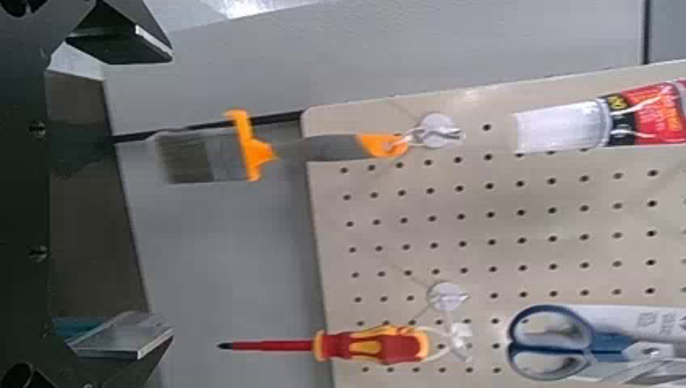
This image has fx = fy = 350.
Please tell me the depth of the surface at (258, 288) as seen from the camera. Roughly 444 millimeters.
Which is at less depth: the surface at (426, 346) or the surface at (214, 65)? The surface at (426, 346).
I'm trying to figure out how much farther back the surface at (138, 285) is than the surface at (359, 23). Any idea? Roughly 98 millimeters.
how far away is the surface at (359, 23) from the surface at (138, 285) Roughly 432 millimeters.
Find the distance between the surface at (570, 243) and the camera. Roughly 345 millimeters.
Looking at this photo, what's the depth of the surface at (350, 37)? Roughly 373 millimeters.
